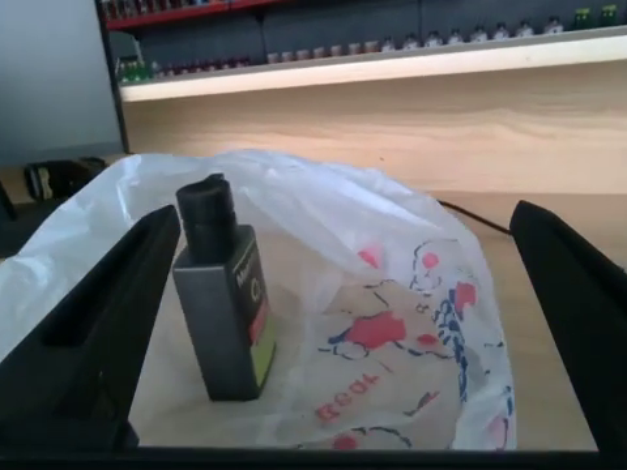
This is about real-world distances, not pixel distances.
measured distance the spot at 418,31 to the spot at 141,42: 132.5 cm
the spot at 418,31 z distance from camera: 181.8 cm
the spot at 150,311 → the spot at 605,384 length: 9.5 cm
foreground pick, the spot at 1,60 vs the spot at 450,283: the spot at 450,283
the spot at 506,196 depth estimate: 52.3 cm
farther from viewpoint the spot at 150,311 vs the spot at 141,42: the spot at 141,42
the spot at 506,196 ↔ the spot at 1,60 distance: 66.1 cm
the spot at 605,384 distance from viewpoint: 8.1 cm
